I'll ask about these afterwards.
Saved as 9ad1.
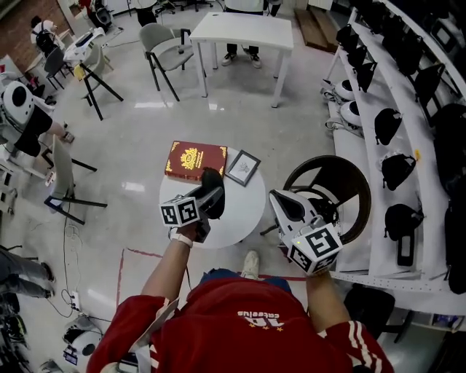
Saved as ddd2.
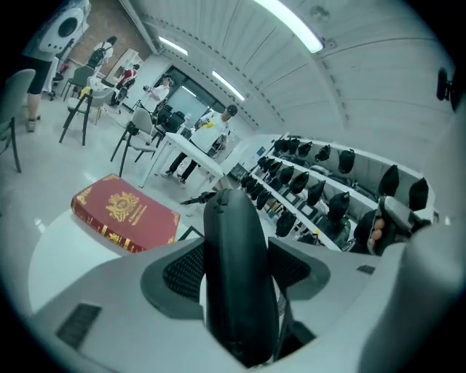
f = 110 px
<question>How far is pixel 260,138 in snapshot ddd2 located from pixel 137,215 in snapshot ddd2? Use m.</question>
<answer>approx. 5.30 m</answer>
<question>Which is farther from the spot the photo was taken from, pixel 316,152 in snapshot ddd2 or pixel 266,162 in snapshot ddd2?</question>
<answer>pixel 266,162 in snapshot ddd2</answer>
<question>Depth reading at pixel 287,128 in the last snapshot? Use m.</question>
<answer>approx. 3.00 m</answer>
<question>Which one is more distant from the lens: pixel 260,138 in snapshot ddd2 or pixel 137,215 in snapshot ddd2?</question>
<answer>pixel 260,138 in snapshot ddd2</answer>
